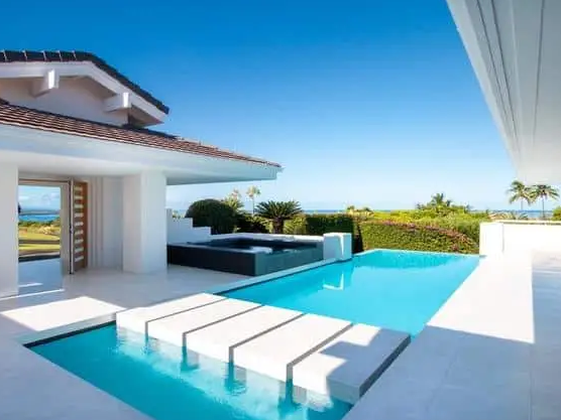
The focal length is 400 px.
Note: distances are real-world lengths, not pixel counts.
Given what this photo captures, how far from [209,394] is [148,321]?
2995mm

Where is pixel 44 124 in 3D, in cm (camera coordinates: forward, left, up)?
(965, 585, 213)

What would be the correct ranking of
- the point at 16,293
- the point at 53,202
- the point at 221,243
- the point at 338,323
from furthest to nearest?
the point at 221,243 → the point at 53,202 → the point at 16,293 → the point at 338,323

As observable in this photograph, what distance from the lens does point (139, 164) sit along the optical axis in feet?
38.7

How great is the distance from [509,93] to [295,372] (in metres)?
4.71

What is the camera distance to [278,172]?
1810 cm

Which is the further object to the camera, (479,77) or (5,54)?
(5,54)

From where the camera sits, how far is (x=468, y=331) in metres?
7.97

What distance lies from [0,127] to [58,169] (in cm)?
433

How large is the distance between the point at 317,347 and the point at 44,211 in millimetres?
17489

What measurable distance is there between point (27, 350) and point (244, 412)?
4.11 metres

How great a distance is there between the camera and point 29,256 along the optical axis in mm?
18055

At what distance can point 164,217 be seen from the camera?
577 inches

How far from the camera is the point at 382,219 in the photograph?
86.1 feet

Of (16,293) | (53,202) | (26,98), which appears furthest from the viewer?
(53,202)

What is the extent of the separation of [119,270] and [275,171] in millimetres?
7724

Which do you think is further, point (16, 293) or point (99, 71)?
point (99, 71)

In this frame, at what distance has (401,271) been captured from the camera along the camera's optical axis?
17896 mm

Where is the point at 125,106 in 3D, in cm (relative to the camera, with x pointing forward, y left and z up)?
(1488, 589, 395)

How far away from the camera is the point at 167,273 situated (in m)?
14.2

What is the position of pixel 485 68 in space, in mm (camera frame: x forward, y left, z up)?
(3480, -1762, 1215)

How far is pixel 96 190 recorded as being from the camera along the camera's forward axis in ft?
50.7
